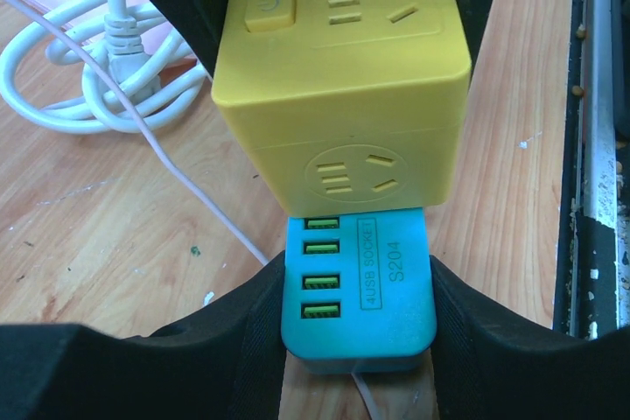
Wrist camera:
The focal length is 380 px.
Query: Distance from the end of the fingers to the teal rectangular plastic plug at (357, 310), please. Answer in centimetres.
Result: I'd put it at 3.5 cm.
Query: State the lateral offset of the yellow cube socket at (341, 83) with respect to the gripper tips. Answer in centimetres.
Result: Should be 0.4 cm to the left.
